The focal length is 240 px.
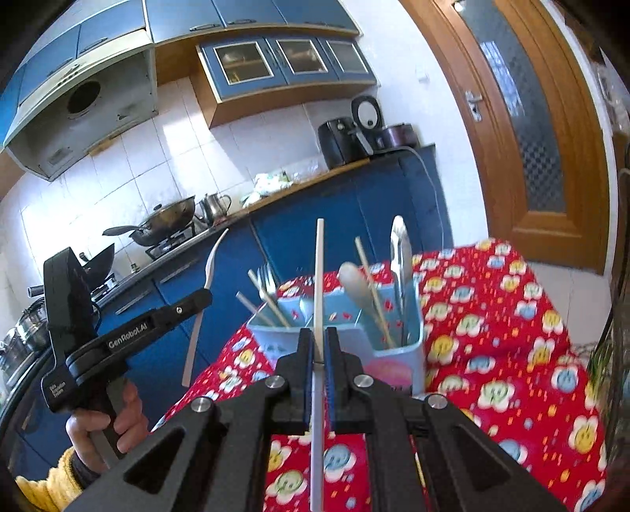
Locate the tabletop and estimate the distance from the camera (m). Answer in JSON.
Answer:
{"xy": [512, 346], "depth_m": 0.206}

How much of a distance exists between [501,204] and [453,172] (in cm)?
36.7

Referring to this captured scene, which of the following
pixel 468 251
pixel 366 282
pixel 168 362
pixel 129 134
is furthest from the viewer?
pixel 129 134

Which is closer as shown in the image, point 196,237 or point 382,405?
point 382,405

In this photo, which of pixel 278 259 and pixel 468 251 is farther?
pixel 278 259

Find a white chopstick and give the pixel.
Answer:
(318, 268)

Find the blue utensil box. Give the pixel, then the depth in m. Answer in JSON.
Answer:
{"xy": [399, 351], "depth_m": 0.204}

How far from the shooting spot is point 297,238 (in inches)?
34.84

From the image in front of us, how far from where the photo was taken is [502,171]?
3.126 ft

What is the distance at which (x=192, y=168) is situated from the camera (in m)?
1.066

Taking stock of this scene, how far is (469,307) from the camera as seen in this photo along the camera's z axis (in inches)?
11.50

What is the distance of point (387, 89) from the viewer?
1.227m

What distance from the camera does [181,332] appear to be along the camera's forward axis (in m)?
0.704

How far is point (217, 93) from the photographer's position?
789mm

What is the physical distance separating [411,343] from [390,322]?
0.120ft

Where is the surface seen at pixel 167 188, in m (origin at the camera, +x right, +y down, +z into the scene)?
(-0.761, -0.439, 1.014)

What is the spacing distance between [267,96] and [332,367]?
130.8 centimetres

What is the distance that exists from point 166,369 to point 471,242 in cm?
182.6

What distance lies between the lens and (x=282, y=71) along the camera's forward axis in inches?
35.68

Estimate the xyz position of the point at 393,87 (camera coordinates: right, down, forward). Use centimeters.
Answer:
(51.5, -122.9, 118.4)
